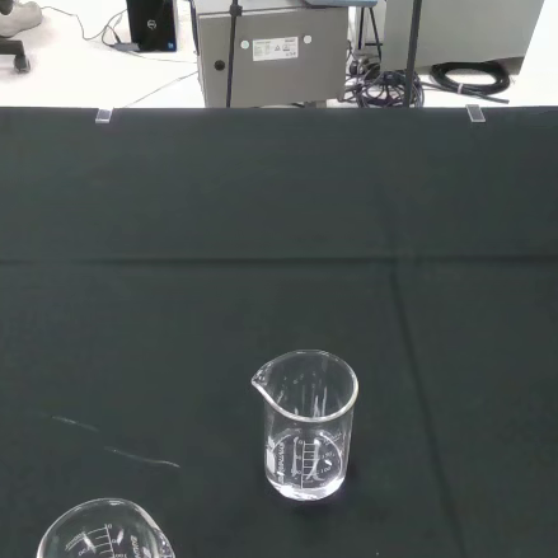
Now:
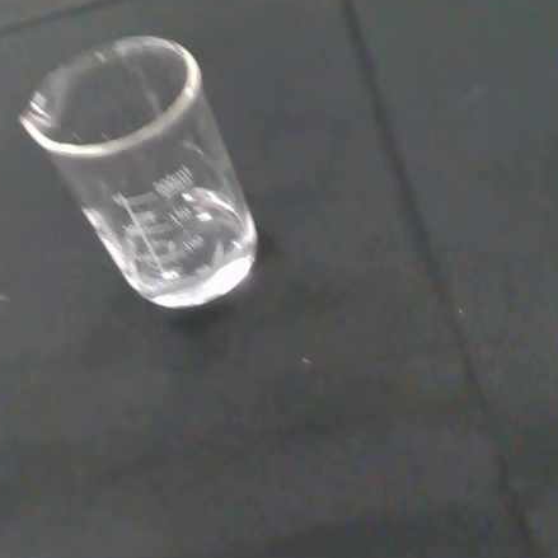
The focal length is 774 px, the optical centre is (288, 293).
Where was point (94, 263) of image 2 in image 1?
[240, 457]
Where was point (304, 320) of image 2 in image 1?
[375, 527]
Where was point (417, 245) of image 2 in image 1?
[442, 494]
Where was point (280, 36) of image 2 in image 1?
[357, 323]
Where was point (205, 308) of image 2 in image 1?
[314, 505]
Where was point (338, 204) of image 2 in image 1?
[395, 454]
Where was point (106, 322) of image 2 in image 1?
[251, 500]
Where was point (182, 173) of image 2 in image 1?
[335, 433]
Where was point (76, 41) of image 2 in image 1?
[217, 286]
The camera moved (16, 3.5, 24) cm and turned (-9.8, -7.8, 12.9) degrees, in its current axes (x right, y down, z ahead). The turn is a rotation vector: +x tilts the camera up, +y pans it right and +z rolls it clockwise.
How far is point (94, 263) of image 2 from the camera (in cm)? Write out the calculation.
In image 1: (240, 457)
Lens distortion: small
Corrected for the turn = (240, 457) rotated by (9.8, 7.8, -12.9) degrees = (367, 318)
Parallax in x = 367 − 94 = 273 px
Pixels from centre = 367 − 288 = 79 px
Depth = (focal length × move right − pixels from centre × move ahead) ÷ parallax = (774 × 16 − 79 × 24) ÷ 273 = (12384 − 1896) ÷ 273 = 10488 ÷ 273 = 38.4 cm
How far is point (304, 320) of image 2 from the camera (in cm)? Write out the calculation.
In image 1: (375, 527)
Lens distortion: small
Corrected for the turn = (375, 527) rotated by (9.8, 7.8, -12.9) degrees = (514, 357)
Parallax in x = 514 − 304 = 210 px
Pixels from centre = 514 − 288 = 226 px
Depth = (focal length × move right − pixels from centre × move ahead) ÷ parallax = (774 × 16 − 226 × 24) ÷ 210 = (12384 − 5424) ÷ 210 = 6960 ÷ 210 = 33.1 cm
